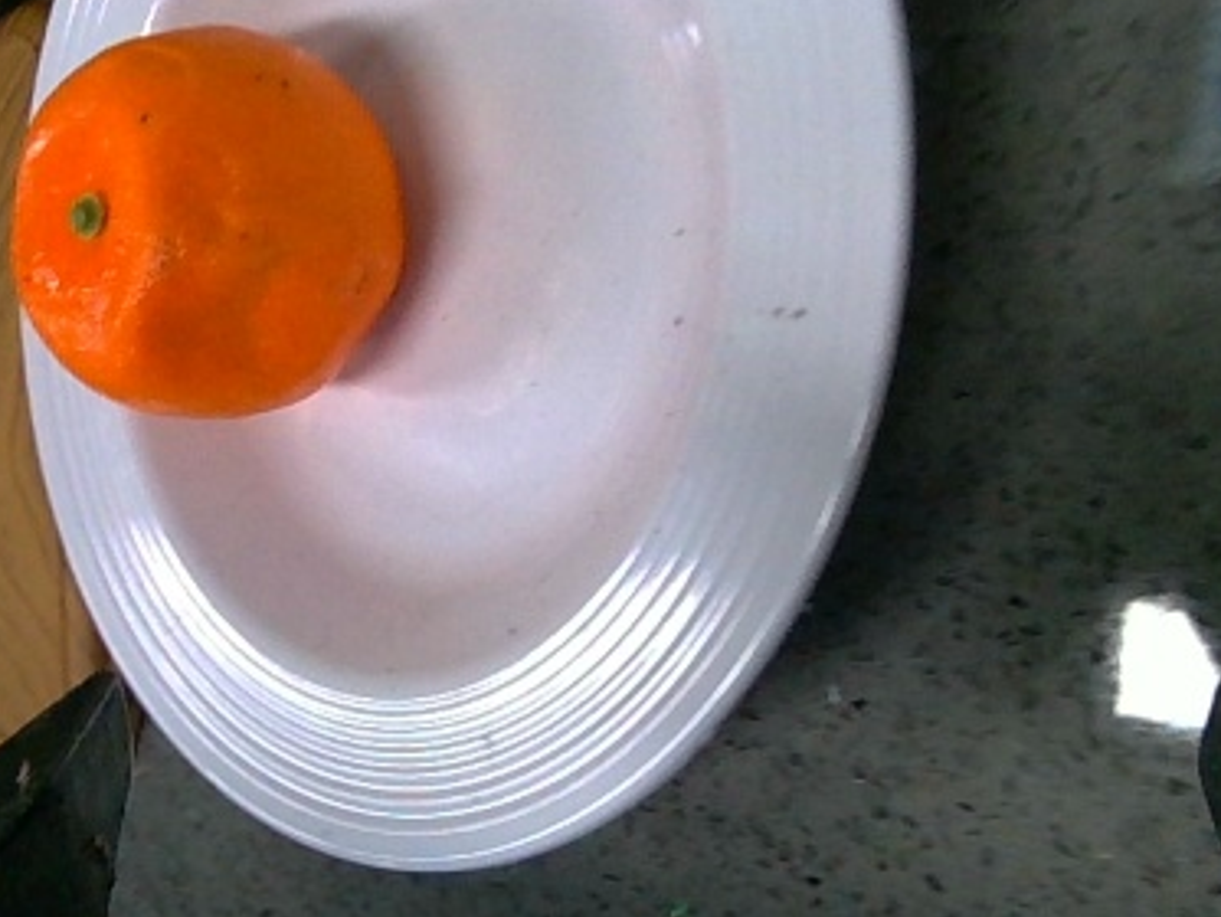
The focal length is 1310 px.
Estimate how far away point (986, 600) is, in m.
0.189
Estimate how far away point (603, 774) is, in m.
0.196
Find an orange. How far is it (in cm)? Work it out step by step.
Position in the image: (207, 201)
Opposite edges: (209, 27), (209, 414)
Size in the image = 414 - 27 = 387 px
Actual size: about 7.1 cm
Distance = focal length * actual size / size in the image = 1310 * 7.1 / 387 = 24.0 cm
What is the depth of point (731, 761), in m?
0.220
